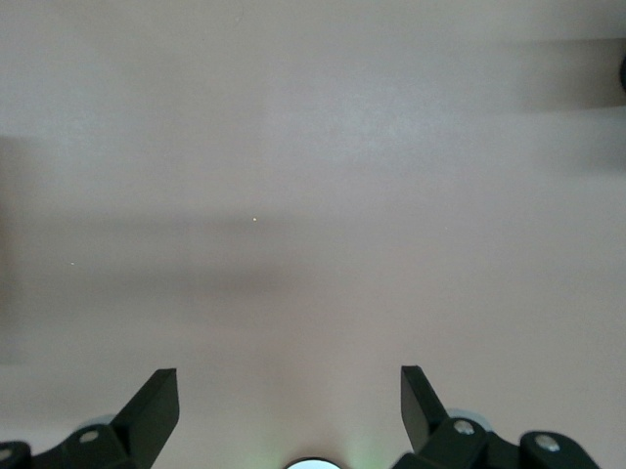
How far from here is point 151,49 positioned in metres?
0.56

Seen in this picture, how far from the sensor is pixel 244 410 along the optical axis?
0.68 m

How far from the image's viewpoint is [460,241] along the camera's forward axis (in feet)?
2.03

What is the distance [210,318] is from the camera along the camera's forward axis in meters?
0.65

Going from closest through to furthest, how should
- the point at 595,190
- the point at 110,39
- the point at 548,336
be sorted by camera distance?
the point at 110,39
the point at 595,190
the point at 548,336

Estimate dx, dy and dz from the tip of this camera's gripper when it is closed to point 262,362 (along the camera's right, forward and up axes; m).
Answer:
(-0.082, 0.500, -0.164)

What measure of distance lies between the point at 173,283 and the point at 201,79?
33.2 centimetres

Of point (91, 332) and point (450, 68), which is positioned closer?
point (450, 68)

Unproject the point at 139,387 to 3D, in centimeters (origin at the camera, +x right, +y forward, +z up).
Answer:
(-31.7, 67.5, -27.3)

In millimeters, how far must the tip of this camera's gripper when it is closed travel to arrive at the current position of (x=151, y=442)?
59

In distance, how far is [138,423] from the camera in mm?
115

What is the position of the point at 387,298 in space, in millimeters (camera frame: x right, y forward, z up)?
(122, 639, -105)

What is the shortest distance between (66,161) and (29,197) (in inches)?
3.47

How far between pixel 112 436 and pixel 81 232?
615mm

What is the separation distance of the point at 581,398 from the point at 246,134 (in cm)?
74.2

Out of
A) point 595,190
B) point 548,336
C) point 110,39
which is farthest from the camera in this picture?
point 548,336

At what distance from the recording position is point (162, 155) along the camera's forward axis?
0.59 m

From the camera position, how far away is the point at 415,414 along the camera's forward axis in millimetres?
130

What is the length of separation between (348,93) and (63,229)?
0.51 m

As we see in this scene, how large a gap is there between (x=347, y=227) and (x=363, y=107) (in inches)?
7.35

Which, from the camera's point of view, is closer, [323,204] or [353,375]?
[323,204]

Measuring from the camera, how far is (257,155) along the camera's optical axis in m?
0.59

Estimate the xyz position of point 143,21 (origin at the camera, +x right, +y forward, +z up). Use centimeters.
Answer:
(-25.6, 55.7, 31.8)

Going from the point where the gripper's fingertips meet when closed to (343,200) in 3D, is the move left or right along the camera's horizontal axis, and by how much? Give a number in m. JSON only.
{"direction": "right", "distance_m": 0.056}

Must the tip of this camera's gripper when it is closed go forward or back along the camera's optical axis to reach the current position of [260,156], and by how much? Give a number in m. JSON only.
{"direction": "forward", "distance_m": 0.430}

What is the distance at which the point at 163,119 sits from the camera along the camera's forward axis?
0.58 meters
